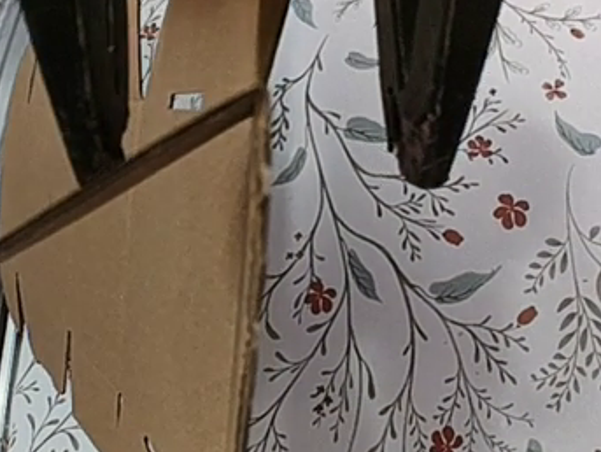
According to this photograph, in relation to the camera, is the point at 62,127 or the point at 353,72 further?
the point at 353,72

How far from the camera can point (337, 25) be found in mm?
336

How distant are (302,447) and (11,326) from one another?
7.90 inches

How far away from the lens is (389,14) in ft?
0.316

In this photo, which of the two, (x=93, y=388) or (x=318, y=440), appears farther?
(x=93, y=388)

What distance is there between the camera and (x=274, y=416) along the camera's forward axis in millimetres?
259

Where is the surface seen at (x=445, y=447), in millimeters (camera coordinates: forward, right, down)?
(230, 61, 90)

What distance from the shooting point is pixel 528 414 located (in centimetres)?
22.4

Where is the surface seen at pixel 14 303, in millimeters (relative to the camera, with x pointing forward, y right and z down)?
(338, -175, 50)

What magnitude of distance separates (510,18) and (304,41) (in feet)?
0.394

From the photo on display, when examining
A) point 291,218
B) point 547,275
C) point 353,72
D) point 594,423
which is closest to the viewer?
point 594,423

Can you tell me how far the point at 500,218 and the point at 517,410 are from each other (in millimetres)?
85

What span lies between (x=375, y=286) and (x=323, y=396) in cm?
5.4

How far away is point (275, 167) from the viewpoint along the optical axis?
0.313 metres

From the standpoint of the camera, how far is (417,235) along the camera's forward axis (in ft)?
0.889

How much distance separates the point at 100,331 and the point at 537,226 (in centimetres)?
20.8

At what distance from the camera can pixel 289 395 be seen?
261 millimetres

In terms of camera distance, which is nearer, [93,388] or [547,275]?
[547,275]

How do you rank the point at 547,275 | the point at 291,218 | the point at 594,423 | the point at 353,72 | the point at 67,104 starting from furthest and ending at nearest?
1. the point at 353,72
2. the point at 291,218
3. the point at 547,275
4. the point at 594,423
5. the point at 67,104

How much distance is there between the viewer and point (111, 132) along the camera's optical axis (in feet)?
0.269

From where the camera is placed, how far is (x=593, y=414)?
215 millimetres

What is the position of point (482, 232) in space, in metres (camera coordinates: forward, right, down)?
(0.261, 0.082, 0.003)

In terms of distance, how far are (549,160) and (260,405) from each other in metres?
0.174
